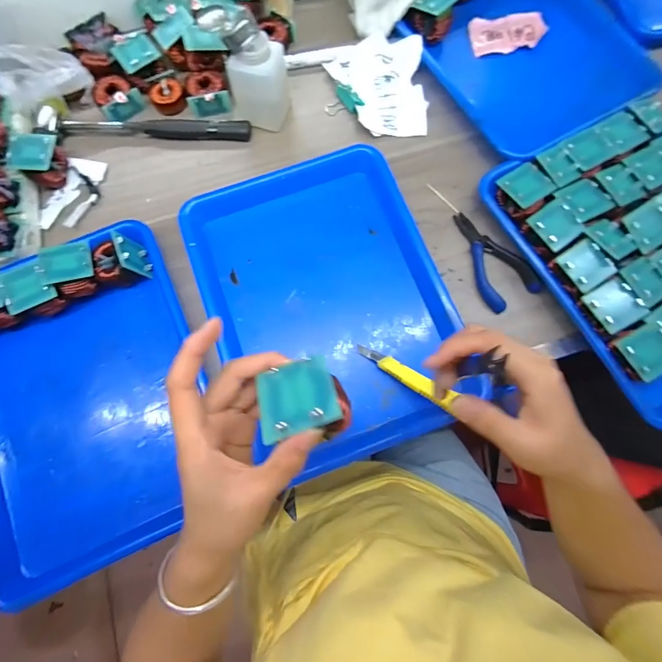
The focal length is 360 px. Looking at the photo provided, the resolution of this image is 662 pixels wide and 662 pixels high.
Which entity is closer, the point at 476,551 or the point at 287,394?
the point at 287,394

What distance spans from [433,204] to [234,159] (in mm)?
264

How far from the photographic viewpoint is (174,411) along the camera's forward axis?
0.19 metres

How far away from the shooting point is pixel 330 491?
45.0cm

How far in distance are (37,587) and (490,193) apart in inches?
24.06

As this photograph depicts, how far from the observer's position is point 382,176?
42.1 cm

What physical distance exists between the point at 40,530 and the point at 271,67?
55.1 centimetres

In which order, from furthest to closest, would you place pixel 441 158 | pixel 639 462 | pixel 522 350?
pixel 639 462
pixel 441 158
pixel 522 350

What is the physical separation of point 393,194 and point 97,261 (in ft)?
1.11

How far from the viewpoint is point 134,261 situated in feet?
1.29

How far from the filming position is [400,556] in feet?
0.98

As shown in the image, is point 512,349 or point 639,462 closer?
point 512,349

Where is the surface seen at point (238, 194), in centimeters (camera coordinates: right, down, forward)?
(-10.9, -16.2, 42.4)

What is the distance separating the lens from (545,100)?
459 millimetres

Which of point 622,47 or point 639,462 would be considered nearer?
point 622,47

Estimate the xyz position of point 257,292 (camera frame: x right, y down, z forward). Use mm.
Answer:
(-86, -45, 420)

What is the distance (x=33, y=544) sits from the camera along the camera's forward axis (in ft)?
1.17

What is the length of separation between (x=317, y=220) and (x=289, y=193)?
0.05 meters

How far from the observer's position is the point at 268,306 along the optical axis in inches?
16.36

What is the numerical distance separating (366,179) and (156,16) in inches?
13.39

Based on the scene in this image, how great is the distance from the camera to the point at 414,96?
473 mm

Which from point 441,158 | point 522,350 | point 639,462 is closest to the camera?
point 522,350

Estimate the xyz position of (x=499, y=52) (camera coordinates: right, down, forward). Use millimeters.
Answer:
(235, -388, 501)
